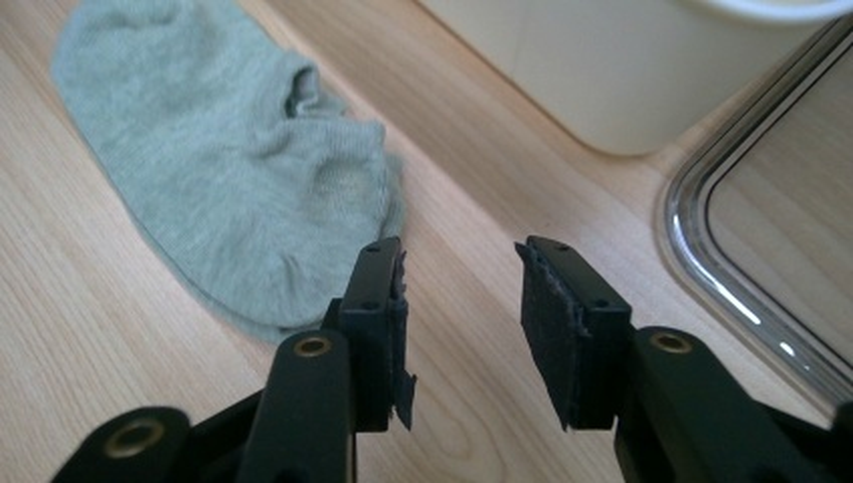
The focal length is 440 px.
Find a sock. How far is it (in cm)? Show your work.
Pixel: (252, 178)
Endpoints: (139, 230), (295, 54)
Apparent span = √((295 - 139)² + (230 - 54)²) = 235 px
True span ≈ 8.5 cm
Distance = focal length · true span / apparent span = 440 · 8.5 / 235 = 15.9 cm
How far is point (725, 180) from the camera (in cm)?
15.5
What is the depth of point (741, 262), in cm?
14.8
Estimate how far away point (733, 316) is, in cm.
14.5
